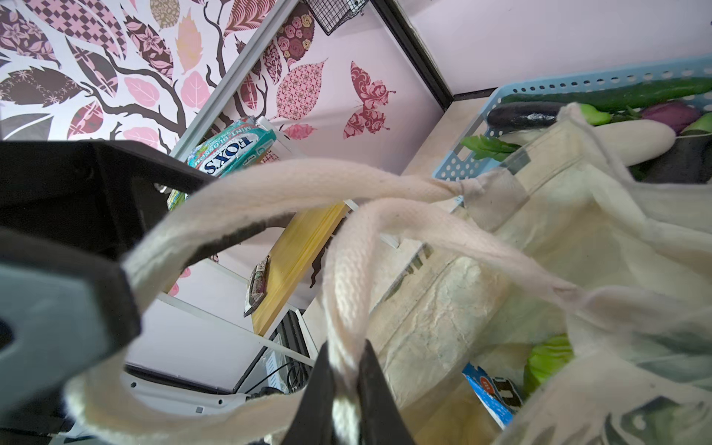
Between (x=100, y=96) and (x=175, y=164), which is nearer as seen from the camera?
(x=175, y=164)

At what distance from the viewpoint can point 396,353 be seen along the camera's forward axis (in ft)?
0.641

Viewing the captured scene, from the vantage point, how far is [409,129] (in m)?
0.729

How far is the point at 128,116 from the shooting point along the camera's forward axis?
485 millimetres

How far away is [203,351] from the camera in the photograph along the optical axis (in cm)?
67.0

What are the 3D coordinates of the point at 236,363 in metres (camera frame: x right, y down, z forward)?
(-0.313, 0.407, 0.713)

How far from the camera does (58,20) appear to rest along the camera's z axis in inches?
16.46

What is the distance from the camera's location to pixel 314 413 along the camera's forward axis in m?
0.062

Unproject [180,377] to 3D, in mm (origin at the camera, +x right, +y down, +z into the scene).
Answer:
(-440, 414, 664)

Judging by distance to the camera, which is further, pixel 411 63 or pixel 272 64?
pixel 411 63

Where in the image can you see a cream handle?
(443, 231)

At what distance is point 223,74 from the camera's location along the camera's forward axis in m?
0.524

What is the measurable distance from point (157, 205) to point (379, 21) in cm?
68.5

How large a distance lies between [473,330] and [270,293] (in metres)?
0.390

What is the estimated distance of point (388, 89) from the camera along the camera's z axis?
0.677 metres

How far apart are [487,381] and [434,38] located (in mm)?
676

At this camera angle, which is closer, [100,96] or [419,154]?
[100,96]

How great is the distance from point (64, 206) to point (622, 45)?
2.180ft
